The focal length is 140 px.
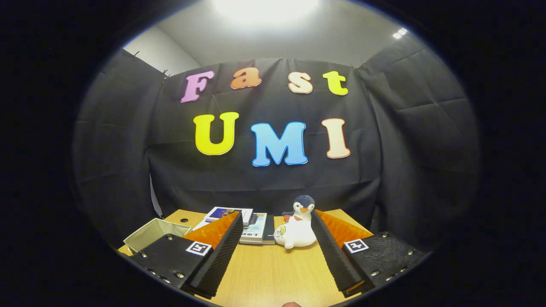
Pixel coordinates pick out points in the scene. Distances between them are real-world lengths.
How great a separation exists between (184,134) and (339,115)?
3.741 ft

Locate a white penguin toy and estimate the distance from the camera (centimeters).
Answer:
[295,232], 48.0 centimeters

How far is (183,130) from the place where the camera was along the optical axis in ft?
2.760

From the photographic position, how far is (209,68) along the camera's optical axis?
845 mm

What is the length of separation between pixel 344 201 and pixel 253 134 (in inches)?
32.42

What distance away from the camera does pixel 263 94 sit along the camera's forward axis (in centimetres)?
88.6

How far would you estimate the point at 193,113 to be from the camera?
0.849 meters

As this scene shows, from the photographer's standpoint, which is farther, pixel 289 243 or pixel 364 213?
pixel 364 213

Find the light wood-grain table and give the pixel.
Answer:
(273, 272)

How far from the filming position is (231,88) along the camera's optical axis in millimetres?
875

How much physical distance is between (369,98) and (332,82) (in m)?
0.357

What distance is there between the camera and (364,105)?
88.8cm

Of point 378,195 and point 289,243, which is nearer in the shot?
point 289,243

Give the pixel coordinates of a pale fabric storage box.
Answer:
(155,232)

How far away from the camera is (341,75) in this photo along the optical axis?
0.922 metres

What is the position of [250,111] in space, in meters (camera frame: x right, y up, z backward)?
(-0.182, 0.365, -0.887)

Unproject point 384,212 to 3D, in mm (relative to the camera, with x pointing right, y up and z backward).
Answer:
(794, -450, -728)

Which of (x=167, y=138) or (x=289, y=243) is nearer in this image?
(x=289, y=243)

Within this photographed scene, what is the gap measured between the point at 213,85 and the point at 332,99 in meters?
0.924

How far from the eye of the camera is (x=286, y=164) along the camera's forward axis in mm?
906
